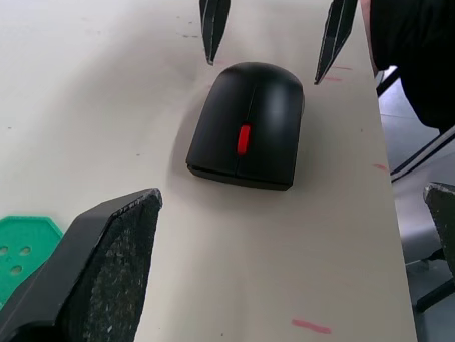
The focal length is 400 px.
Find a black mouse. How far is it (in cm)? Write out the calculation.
Position in the image: (247, 136)
Endpoints: (201, 116), (299, 132)
Apparent span = sqrt((299 - 201)^2 + (132 - 116)^2) = 99 px
True span: about 5.8 cm
Depth = focal length * true span / apparent span = 400 * 5.8 / 99 = 23.4 cm
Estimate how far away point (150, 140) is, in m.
0.240
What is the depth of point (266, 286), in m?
0.175
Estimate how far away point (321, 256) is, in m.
0.189
